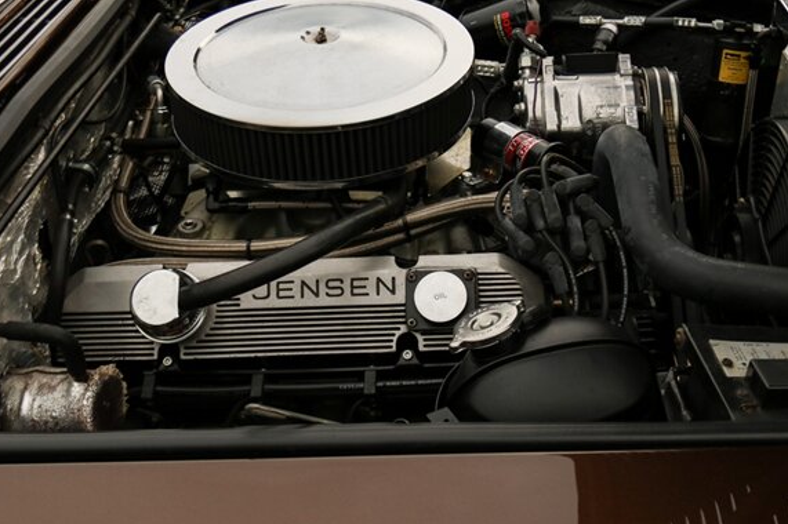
Query: How far off is the black air filter element located at (320, 88) from the black rubber hose located at (693, 264)?
Result: 0.47m
Query: What's the z-distance of the black rubber hose located at (693, 264) from the camera?
Result: 1.40m
Query: Where along the depth axis is the black air filter element located at (320, 88), counting from the camera?
Result: 1.55m
